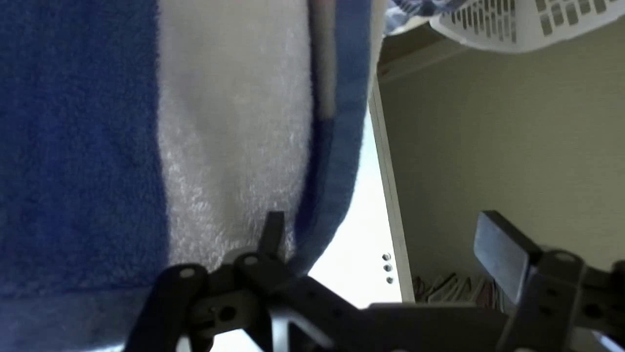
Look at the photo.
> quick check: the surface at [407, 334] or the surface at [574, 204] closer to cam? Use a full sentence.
Comparing the surface at [407, 334] and the surface at [574, 204], the smaller distance from the camera belongs to the surface at [407, 334].
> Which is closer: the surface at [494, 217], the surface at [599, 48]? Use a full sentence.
Depth-wise, of the surface at [494, 217] and the surface at [599, 48], the nearer is the surface at [494, 217].
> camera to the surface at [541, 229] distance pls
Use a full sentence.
The estimated depth of the surface at [541, 229] from the camera is 1202 mm.
